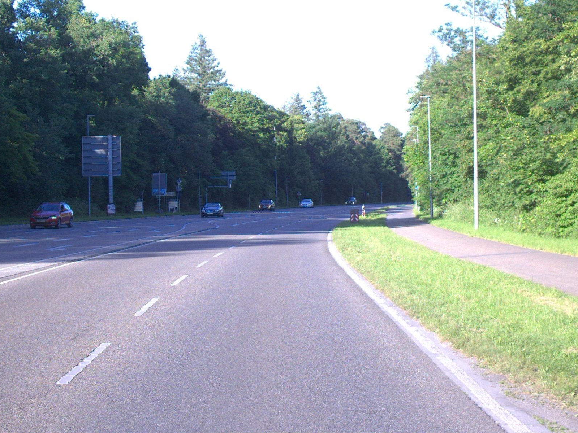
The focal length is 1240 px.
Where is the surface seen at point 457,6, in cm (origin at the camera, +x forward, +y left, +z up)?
(7063, -958, 1190)

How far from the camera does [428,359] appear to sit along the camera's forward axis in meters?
12.0

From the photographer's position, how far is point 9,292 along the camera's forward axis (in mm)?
19906

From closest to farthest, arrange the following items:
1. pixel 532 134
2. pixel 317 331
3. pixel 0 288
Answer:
pixel 317 331 → pixel 0 288 → pixel 532 134

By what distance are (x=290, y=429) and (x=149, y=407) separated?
1267 millimetres

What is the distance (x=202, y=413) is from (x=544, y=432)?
7.75 feet

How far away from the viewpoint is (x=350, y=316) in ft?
53.4

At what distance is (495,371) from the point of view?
1116 cm

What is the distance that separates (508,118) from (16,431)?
49.1m

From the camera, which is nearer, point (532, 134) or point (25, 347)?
point (25, 347)

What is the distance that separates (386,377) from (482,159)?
54.5m

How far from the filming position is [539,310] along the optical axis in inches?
686

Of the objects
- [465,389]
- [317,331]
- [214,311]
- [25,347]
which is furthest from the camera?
[214,311]

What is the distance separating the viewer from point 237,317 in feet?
52.1

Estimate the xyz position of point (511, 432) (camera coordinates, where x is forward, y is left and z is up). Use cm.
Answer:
(837, -150, -145)

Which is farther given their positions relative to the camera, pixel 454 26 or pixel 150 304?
pixel 454 26

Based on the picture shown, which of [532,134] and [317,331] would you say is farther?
[532,134]

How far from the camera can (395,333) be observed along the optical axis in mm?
14408

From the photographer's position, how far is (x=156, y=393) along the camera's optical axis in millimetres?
9759

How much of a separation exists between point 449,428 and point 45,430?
8.91 ft

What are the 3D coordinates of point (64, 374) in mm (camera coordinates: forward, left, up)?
(10663, 1934, -1360)

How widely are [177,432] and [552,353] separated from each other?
5137mm

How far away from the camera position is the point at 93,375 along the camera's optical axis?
1062 cm
